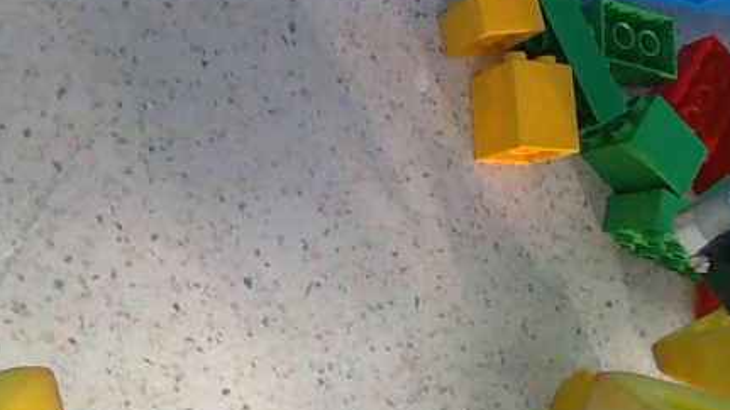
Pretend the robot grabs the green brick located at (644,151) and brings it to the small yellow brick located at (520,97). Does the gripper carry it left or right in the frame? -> Left
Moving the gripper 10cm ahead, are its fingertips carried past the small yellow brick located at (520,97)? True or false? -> False
